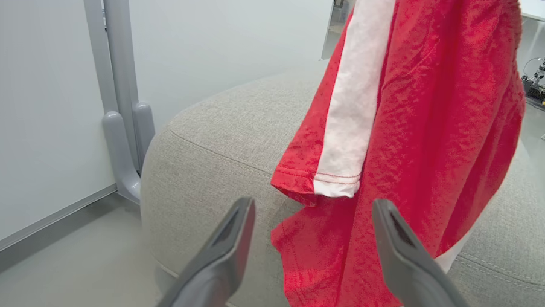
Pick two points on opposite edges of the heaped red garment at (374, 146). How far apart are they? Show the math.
True size: about 15.6 cm
Edges: (307, 114), (488, 202)
Size in the image = sqrt((488 - 307)^2 + (202 - 114)^2) = 201 px
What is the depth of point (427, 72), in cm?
19.0
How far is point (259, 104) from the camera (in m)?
0.41
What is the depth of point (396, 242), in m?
0.09
